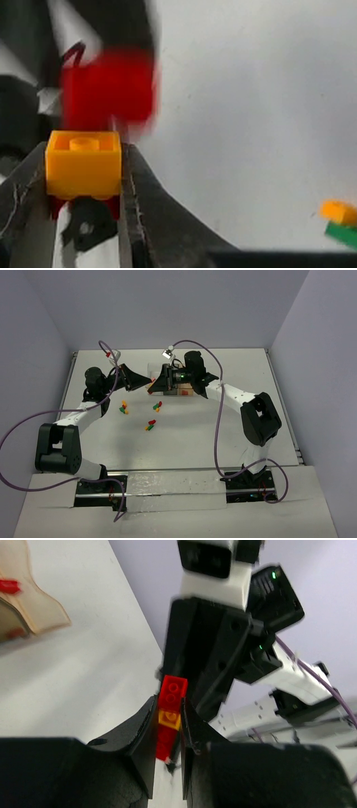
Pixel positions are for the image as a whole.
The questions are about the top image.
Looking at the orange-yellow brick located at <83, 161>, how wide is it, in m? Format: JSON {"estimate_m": 0.016}
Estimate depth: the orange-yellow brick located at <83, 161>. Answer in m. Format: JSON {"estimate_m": 0.116}
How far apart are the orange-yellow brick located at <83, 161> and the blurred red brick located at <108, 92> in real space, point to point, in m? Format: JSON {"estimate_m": 0.019}
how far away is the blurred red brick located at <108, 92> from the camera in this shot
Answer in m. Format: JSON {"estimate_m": 0.106}
